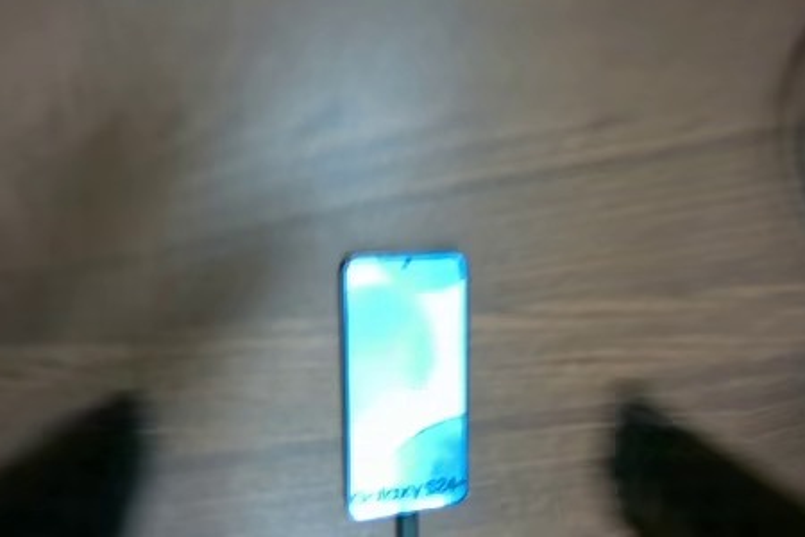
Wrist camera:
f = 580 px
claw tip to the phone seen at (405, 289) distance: 24.5 cm
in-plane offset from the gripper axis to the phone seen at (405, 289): right: 1.0 cm, then down: 11.5 cm
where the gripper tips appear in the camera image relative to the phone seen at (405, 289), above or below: below
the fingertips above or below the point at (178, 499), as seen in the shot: above
